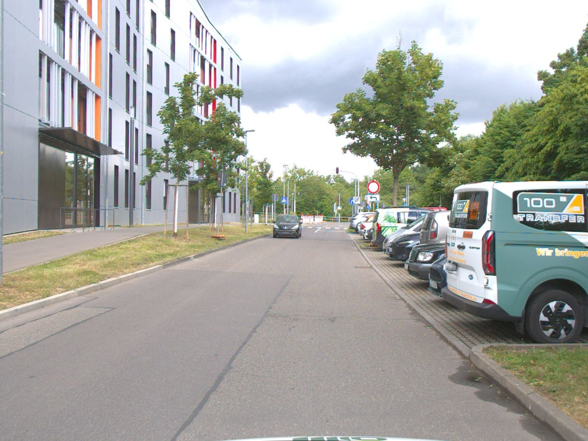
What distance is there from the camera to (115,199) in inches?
1343

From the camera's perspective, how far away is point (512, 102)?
145 ft

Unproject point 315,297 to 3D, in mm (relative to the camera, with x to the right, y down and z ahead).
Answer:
(404, 1395, 11222)

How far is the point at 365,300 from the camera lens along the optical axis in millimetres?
11167

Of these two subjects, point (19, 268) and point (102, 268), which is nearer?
point (19, 268)

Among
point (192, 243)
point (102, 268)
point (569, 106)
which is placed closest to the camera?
point (102, 268)

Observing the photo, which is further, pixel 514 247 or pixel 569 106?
pixel 569 106

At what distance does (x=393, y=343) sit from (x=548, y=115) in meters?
22.4

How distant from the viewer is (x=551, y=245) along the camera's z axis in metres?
7.08

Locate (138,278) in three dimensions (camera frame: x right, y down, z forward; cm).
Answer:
(-345, 122, 1328)

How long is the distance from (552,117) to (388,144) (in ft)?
23.9

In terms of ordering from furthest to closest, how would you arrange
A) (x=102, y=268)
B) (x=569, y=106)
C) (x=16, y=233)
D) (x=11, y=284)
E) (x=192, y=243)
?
(x=569, y=106) → (x=192, y=243) → (x=16, y=233) → (x=102, y=268) → (x=11, y=284)

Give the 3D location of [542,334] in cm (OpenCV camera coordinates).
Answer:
(297, 130, 701)

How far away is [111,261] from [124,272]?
1.17 metres

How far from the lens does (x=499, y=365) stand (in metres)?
5.99

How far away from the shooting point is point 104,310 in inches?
361

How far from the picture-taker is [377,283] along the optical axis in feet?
45.5

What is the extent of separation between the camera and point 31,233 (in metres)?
20.5

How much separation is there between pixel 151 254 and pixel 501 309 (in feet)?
39.9

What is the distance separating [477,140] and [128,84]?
83.7ft

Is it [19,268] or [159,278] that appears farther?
[159,278]

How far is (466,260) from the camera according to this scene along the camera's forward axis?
7692mm

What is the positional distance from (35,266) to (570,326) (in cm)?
1022
